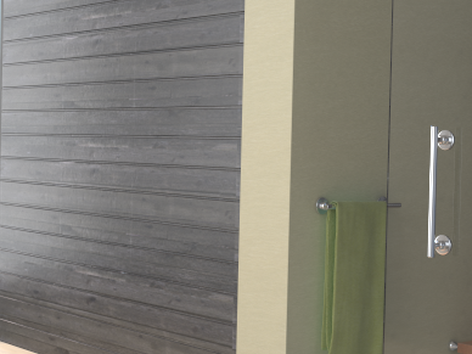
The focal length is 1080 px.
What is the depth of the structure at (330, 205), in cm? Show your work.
Edges: (314, 204), (385, 204)
True size ≈ 19.5 cm
Apparent size = 385 - 314 = 71 px
Depth = focal length * true size / apparent size = 1080 * 19.5 / 71 = 296.6 cm
